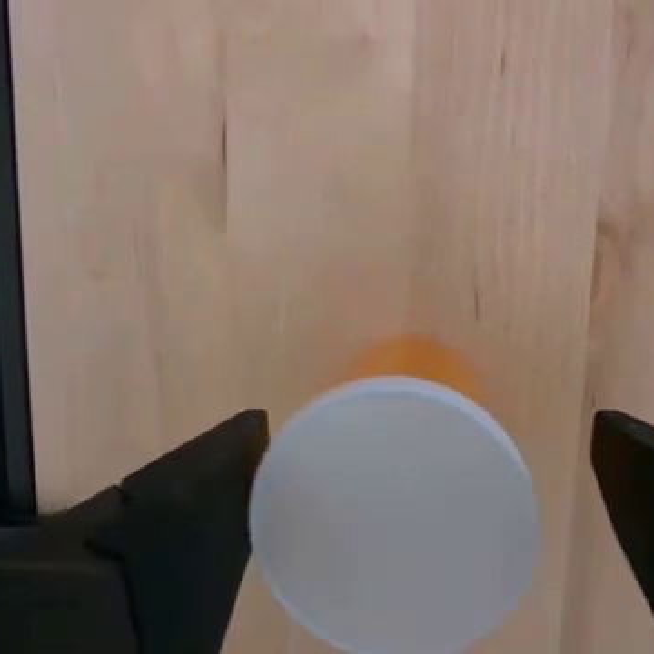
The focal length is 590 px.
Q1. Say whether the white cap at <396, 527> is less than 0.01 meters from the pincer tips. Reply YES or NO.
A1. NO

